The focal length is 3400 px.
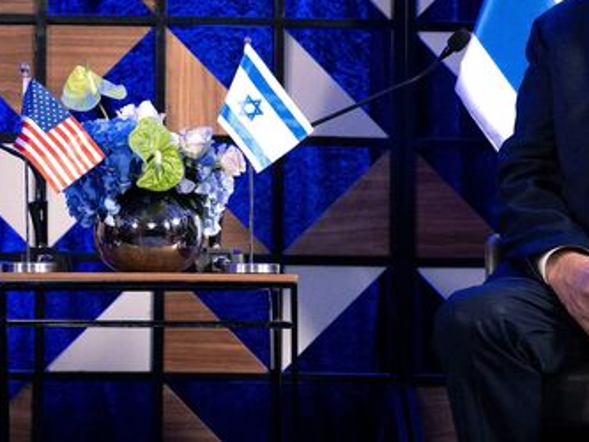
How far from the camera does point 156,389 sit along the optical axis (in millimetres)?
9412

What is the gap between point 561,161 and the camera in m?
6.49

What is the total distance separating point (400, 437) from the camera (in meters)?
8.54

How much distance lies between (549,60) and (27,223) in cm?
255

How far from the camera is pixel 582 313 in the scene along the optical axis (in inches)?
234

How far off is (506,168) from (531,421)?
893 mm

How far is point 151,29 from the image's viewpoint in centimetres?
949

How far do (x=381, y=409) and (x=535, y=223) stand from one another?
3111mm

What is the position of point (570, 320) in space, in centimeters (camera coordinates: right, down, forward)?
(49, 18, 609)

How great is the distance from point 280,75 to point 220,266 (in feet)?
5.92

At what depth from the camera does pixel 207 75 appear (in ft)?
31.1

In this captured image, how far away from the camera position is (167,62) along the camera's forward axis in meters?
9.48

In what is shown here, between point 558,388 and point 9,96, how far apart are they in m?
3.77

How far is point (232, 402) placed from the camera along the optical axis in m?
9.43

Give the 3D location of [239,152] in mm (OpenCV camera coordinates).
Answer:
(-129, -161, 8032)

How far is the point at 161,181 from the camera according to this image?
7604 millimetres

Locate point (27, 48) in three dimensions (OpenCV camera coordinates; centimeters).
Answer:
(-74, -48, 938)

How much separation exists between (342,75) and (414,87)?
212mm
